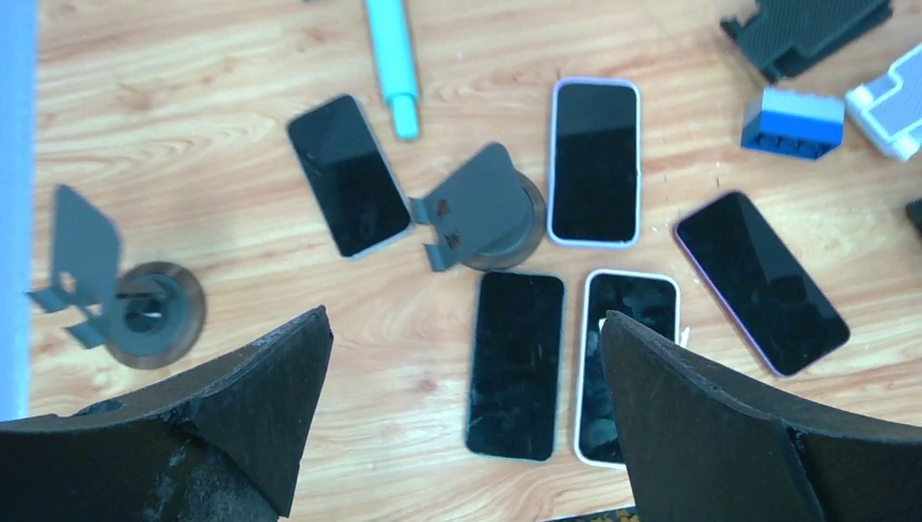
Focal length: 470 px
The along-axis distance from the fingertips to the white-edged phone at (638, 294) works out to 13.9 centimetres.
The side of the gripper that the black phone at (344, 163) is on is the left.
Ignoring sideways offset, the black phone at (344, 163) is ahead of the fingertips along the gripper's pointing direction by 25.3 centimetres.
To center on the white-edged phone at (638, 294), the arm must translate right.
